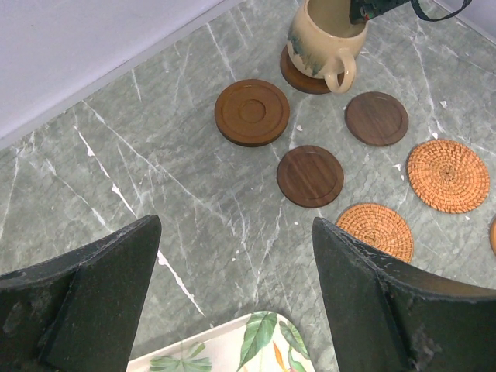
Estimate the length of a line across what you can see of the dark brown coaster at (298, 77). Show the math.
True span ≈ 8.6 cm
Edges: (280, 58), (320, 94)
Span in the image = √((320 − 280)² + (94 − 58)²) = 54 px
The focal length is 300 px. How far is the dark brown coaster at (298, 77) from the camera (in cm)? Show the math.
Distance from the camera = focal length × true span / span in the image = 300 × 8.6 / 54 = 47.8 cm
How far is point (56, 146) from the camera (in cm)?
44.7
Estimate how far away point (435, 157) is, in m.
0.415
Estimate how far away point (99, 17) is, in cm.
42.5
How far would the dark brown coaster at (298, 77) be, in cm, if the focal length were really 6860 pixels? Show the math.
Distance from the camera = focal length × true span / span in the image = 6860 × 8.6 / 54 = 1092.5 cm
